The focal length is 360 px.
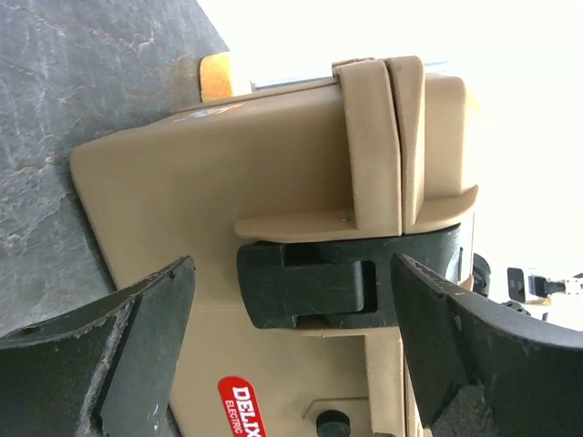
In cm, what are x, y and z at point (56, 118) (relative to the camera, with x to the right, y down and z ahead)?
(-13.2, -5.5, 19.3)

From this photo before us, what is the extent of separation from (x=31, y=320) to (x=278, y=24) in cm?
56.1

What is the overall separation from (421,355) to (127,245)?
6.52 inches

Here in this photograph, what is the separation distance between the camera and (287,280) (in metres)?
0.167

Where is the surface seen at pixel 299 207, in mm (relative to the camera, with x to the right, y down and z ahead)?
(1, -6, 177)

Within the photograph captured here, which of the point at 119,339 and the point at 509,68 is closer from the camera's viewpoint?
the point at 119,339

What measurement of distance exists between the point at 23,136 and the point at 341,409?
241mm

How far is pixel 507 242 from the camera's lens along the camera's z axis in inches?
31.40

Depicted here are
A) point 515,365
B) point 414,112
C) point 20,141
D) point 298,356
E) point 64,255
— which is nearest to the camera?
point 515,365

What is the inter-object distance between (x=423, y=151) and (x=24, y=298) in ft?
0.636

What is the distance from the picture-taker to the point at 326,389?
231mm

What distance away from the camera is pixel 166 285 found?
0.117 meters

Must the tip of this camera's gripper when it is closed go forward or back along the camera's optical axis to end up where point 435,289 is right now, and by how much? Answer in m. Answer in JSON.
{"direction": "back", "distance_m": 0.046}

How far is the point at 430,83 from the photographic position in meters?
0.156

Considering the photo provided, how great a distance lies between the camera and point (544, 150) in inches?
29.93

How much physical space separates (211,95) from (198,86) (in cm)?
1.8

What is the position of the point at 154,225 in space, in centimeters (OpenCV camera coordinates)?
(-7.8, 0.3, 19.5)

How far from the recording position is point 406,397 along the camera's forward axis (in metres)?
0.196

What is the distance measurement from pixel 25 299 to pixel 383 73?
0.623 feet

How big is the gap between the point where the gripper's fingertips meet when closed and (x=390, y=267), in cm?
4.2

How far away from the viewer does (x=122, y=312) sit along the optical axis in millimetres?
88

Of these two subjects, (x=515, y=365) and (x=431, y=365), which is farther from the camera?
(x=431, y=365)

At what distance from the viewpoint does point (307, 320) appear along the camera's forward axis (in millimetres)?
183

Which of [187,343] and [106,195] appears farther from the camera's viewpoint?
[187,343]

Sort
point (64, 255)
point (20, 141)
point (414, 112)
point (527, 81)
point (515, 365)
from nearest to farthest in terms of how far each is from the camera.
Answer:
point (515, 365) < point (414, 112) < point (20, 141) < point (64, 255) < point (527, 81)

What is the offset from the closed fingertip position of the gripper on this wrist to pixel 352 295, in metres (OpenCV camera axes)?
(0.028, 0.016, 0.017)

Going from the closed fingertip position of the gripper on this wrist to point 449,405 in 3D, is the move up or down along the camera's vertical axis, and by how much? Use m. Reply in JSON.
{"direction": "down", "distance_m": 0.030}
